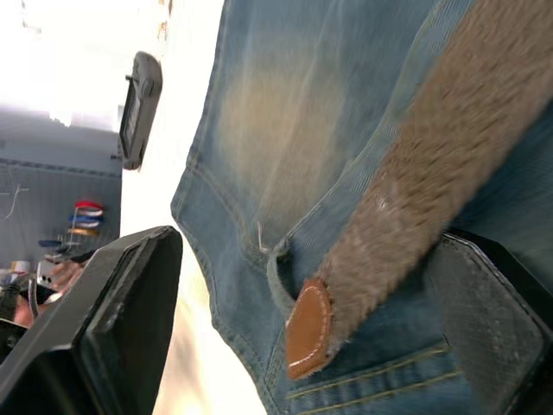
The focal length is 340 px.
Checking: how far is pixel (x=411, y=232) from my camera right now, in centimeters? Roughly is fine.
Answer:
9 centimeters
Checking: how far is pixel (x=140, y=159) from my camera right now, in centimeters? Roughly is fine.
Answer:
67 centimeters
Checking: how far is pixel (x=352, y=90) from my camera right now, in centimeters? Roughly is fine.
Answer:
15 centimeters
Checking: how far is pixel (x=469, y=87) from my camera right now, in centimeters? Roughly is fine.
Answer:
8 centimeters
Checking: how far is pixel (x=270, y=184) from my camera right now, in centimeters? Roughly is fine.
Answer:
22 centimeters
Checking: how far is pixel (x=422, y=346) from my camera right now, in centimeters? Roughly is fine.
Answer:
10 centimeters
